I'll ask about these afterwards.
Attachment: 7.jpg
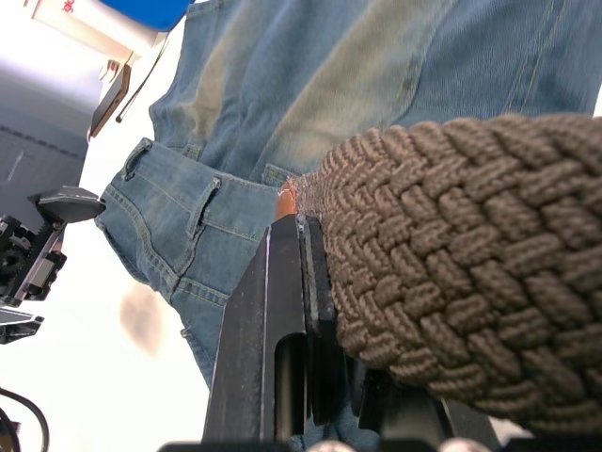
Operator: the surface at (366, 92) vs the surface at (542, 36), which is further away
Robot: surface at (366, 92)
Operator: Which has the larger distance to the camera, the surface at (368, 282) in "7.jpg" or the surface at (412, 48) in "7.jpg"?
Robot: surface at (412, 48) in "7.jpg"
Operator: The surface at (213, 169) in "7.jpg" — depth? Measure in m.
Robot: 0.304
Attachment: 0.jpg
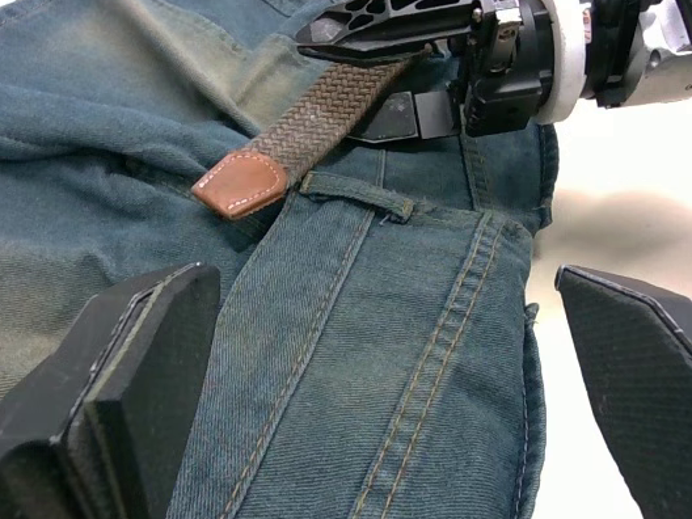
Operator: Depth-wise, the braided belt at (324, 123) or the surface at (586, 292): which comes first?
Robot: surface at (586, 292)
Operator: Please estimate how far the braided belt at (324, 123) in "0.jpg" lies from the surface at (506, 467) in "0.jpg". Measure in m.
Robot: 0.185
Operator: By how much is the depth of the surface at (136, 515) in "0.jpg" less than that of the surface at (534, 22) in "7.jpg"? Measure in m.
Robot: 0.111
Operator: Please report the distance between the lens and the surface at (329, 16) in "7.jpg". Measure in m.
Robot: 0.294
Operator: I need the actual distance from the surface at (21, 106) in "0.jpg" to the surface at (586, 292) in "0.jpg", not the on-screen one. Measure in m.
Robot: 0.264
